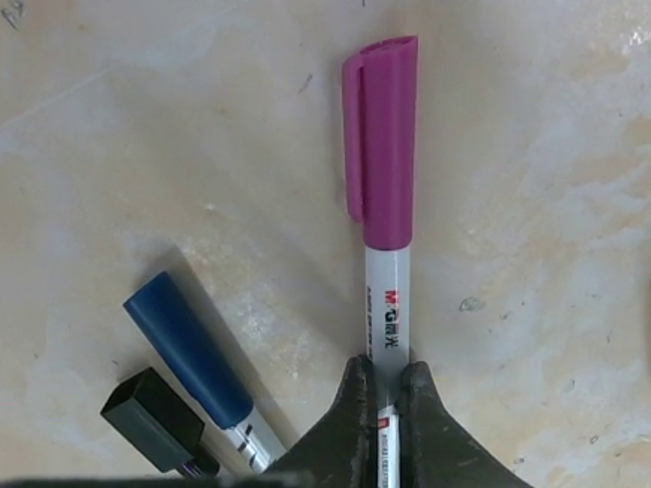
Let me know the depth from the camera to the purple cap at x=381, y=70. About 10.7 centimetres from the camera.
